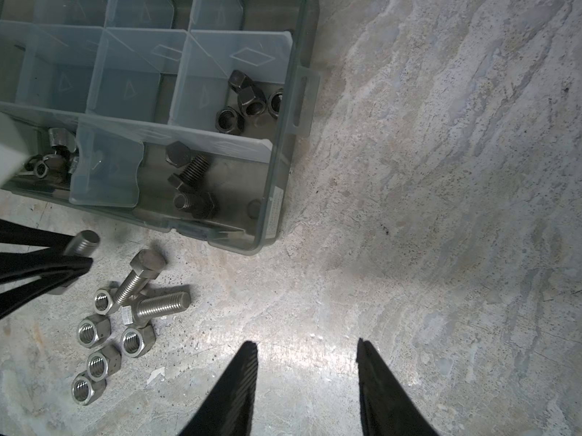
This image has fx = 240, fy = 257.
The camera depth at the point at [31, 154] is 0.254 m.
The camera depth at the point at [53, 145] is 0.247 m.
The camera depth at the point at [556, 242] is 0.154 m.
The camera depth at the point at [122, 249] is 0.244 m.
